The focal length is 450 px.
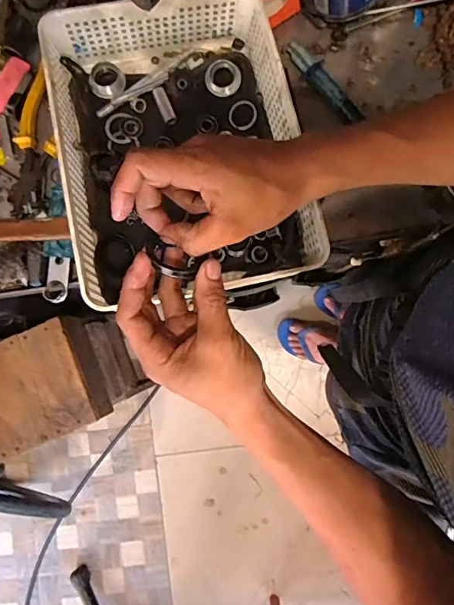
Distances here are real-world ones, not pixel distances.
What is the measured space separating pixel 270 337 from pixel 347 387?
2.968 ft

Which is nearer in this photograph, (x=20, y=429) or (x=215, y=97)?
(x=215, y=97)

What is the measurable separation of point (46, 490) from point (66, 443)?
0.140 metres

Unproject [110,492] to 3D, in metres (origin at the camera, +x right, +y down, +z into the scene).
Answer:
(-0.359, 0.569, 1.445)

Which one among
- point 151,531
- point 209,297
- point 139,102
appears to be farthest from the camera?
point 151,531

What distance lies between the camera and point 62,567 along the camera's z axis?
56.88 inches

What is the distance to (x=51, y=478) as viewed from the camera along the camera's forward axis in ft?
4.690

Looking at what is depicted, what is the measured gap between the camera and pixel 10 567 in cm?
145.5

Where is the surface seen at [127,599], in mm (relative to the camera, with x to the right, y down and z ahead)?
(-294, 859, 1427)

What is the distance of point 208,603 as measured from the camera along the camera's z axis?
141.4 cm

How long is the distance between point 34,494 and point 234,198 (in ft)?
4.590

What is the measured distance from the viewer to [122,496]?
4.725ft

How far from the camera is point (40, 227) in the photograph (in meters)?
0.529

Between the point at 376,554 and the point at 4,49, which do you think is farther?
the point at 4,49

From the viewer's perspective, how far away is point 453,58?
0.536 metres

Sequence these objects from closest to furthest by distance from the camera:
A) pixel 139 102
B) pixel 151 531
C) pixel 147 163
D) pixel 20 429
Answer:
pixel 147 163
pixel 139 102
pixel 20 429
pixel 151 531

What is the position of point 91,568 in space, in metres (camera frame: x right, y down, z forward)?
(-0.405, 0.779, 1.433)

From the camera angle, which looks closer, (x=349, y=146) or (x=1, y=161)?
(x=349, y=146)

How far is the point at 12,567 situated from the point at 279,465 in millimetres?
1455

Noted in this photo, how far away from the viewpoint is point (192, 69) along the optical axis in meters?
0.538

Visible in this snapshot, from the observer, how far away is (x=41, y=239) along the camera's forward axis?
53.1 cm

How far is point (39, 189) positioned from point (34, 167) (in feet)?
0.107

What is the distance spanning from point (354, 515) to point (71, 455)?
4.155 feet
